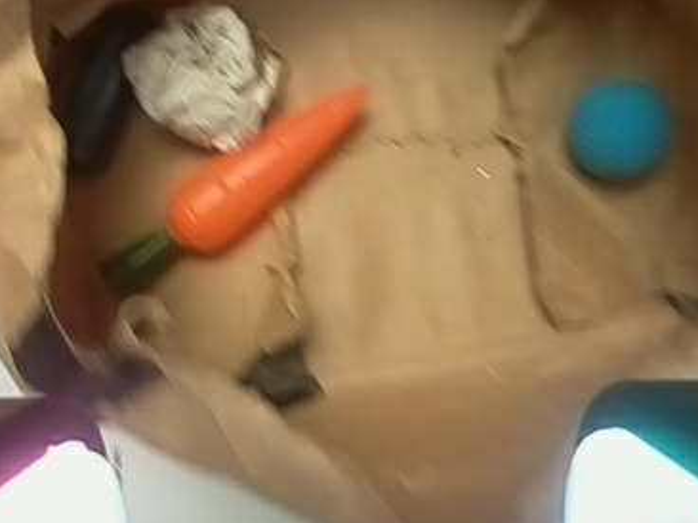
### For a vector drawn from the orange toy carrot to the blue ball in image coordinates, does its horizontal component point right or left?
right

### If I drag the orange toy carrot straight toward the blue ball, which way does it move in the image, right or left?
right

